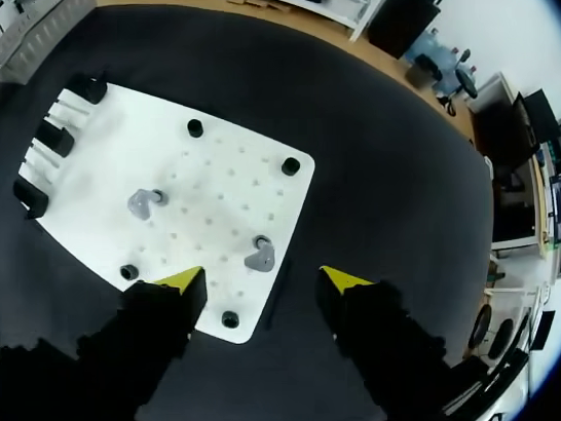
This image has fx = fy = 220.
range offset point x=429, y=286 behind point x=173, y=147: 45mm.
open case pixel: Not in frame.
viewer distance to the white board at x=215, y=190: 154mm.
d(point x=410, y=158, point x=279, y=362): 246mm.
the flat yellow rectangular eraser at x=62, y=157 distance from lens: Flat yellow rectangular eraser not visible.
